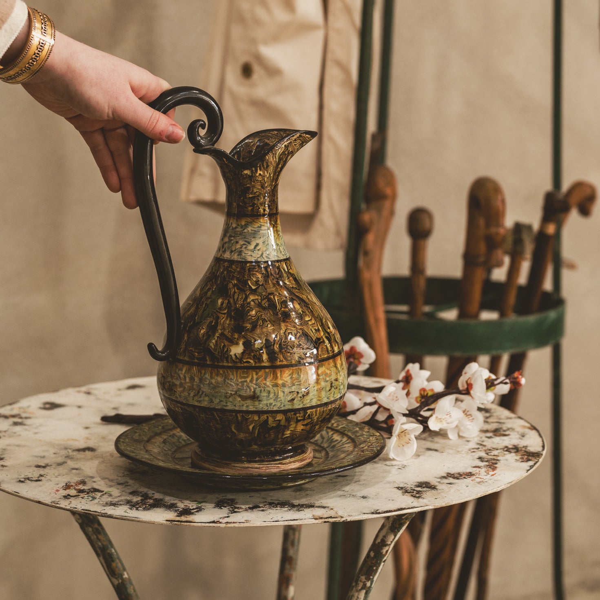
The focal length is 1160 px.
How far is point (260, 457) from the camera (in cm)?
102.8
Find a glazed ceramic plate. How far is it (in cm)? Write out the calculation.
Location: (179, 448)
Opposite edges: (117, 450), (378, 454)
Size in the image = sqrt((378 - 117)^2 + (454 - 450)^2) = 261 px
Real size ≈ 24.0 cm
Depth = focal length * real size / size in the image = 1160 * 24.0 / 261 = 106.7 cm
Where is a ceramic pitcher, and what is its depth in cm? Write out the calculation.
Location: (242, 313)
Opposite edges: (206, 94), (266, 471)
Size in the image = sqrt((266 - 206)^2 + (471 - 94)^2) = 382 px
Real size ≈ 33.7 cm
Depth = focal length * real size / size in the image = 1160 * 33.7 / 382 = 102.3 cm
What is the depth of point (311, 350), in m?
1.01
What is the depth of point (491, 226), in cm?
150.2
